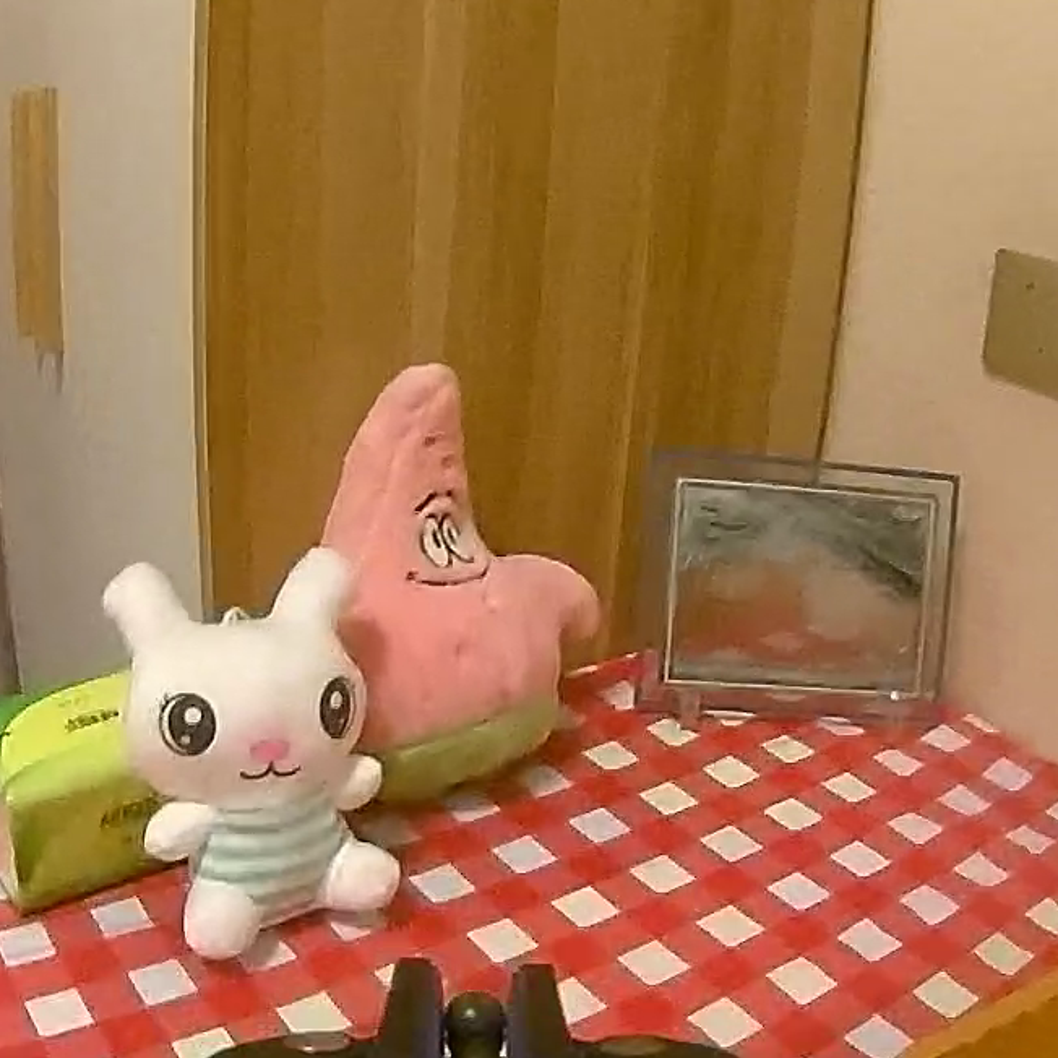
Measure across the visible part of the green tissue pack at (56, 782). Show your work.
Actual size ≈ 10.8 cm
Opposite edges: (35, 696), (85, 896)
Size in pixels = √((85 − 35)² + (896 − 696)²) = 206 px
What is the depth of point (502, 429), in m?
0.75
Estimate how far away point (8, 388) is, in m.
1.18
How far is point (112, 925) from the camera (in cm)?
59.0
